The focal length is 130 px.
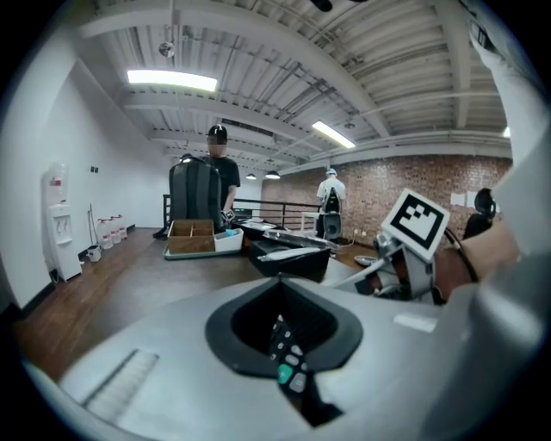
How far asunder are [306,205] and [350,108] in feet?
8.447

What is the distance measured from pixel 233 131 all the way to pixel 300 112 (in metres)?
1.569

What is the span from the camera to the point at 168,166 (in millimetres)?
3928

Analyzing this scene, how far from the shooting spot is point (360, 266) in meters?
2.028

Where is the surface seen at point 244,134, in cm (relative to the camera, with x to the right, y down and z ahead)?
(-75.7, -203.8, 284.4)

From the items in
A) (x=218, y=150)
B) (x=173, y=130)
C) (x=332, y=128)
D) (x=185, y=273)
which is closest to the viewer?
(x=185, y=273)

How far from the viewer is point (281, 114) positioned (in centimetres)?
239.5

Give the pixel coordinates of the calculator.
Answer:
(289, 361)

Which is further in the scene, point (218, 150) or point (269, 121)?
point (269, 121)

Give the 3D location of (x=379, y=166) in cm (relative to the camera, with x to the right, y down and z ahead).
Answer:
(257.1, -125.1, 258.5)

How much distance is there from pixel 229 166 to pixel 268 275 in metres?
0.970

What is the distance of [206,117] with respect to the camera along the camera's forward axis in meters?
2.423

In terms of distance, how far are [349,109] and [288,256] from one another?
2.978m

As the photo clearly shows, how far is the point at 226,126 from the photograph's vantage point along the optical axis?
2457 millimetres

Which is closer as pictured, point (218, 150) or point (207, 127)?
point (218, 150)

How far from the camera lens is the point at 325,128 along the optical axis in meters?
1.924

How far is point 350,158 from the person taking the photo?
3.202 meters

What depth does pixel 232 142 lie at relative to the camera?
3.638 metres
